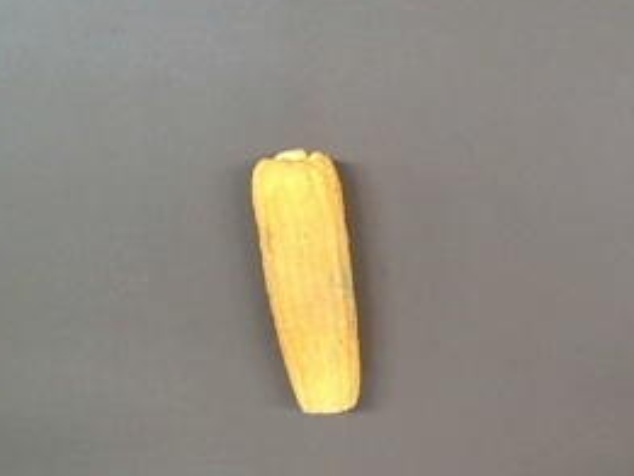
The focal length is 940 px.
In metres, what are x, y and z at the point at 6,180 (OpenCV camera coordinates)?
(-0.183, -0.033, 0.608)

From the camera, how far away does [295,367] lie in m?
0.566

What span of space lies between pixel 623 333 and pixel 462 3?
8.84 inches

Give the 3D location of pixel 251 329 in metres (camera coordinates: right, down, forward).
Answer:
(-0.039, 0.057, 0.599)

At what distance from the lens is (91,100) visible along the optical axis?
596mm

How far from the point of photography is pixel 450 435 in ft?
1.937

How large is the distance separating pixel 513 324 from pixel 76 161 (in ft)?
0.927

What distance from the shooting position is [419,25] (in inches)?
22.23

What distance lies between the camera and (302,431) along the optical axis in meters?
0.603

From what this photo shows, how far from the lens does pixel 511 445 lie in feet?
1.922

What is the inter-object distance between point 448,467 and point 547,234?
16.3 centimetres

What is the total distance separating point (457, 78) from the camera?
0.565 metres

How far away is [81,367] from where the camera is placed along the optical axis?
61.6 centimetres

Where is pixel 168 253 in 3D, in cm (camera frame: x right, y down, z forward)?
(-8.8, 1.1, 60.0)

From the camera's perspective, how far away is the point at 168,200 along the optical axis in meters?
0.596
